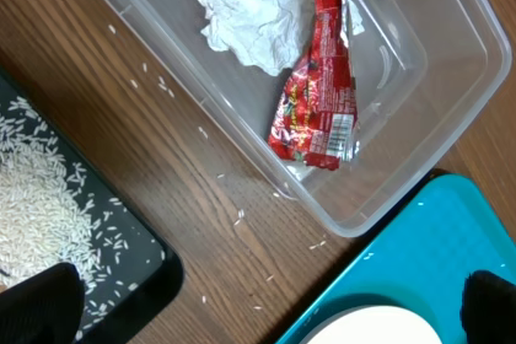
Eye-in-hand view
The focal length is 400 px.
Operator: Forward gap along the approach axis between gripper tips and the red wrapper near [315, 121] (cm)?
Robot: Something like 22.1 cm.
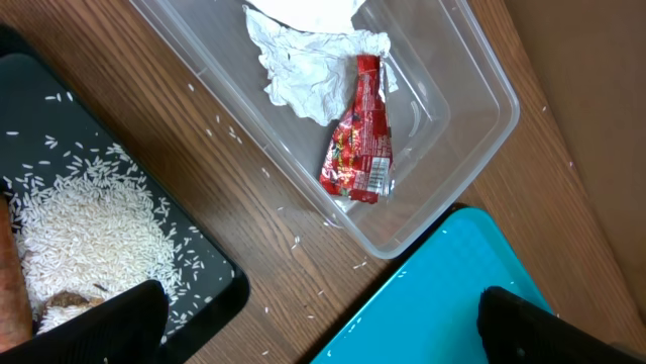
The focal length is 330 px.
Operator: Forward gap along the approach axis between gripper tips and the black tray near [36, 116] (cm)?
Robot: Something like 17.0 cm.
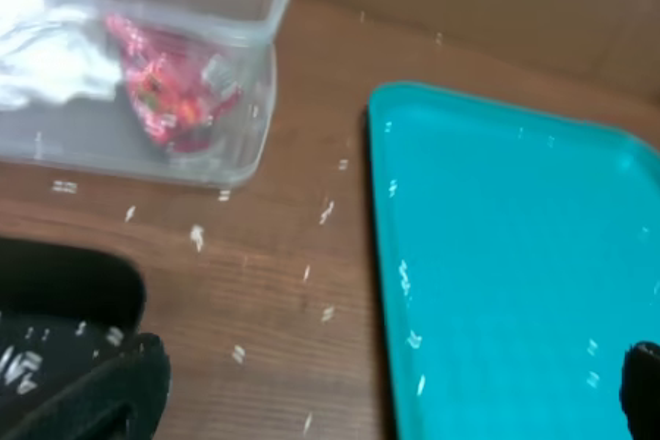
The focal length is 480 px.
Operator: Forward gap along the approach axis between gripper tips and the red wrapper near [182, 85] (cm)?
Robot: Something like 20.5 cm.
